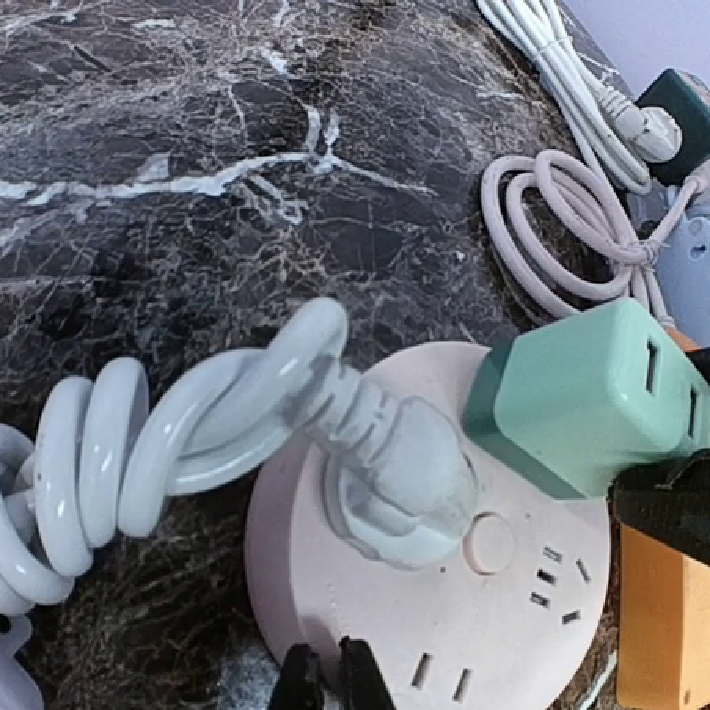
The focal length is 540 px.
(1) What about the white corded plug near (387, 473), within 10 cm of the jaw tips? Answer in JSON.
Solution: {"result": true}
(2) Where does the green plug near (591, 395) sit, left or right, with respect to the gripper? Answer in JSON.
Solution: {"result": "right"}
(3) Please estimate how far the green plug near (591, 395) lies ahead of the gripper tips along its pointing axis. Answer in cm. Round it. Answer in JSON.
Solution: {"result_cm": 2}
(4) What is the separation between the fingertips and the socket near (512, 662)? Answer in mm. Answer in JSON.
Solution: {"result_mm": 48}
